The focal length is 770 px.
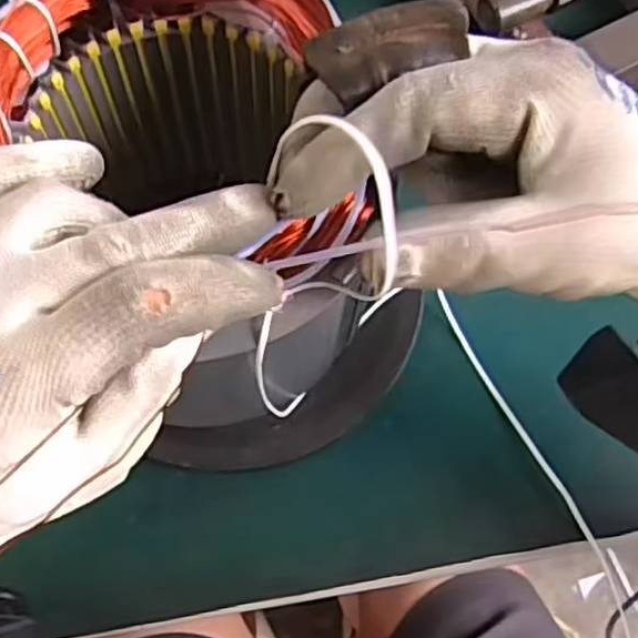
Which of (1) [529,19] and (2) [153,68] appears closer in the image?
(2) [153,68]

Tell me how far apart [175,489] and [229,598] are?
58mm

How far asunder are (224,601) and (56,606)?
0.078 meters

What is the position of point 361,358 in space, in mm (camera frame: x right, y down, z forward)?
(21, 21, 391)

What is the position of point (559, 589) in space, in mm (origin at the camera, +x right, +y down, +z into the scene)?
(343, 389, 1108)

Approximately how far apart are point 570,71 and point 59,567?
0.296 metres

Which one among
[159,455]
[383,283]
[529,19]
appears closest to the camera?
[383,283]

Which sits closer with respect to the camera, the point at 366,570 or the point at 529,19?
the point at 366,570

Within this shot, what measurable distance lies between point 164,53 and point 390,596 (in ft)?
1.509

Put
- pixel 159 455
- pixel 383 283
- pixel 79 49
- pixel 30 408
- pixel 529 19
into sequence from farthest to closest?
1. pixel 529 19
2. pixel 159 455
3. pixel 79 49
4. pixel 383 283
5. pixel 30 408

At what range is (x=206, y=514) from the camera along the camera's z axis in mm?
370

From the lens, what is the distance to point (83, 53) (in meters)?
0.288

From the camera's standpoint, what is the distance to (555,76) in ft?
0.695

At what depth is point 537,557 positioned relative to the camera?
1.117m

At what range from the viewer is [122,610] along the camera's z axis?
355 mm

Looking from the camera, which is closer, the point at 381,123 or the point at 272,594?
the point at 381,123

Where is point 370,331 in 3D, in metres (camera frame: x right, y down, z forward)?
(0.025, 0.007, 0.394)

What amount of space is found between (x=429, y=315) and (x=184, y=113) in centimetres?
16.3

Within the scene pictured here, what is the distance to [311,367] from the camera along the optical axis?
0.352 m

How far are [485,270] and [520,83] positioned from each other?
50 millimetres

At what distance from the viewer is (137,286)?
195 mm

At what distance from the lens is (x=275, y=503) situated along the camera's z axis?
1.238ft

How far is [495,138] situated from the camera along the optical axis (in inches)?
8.49
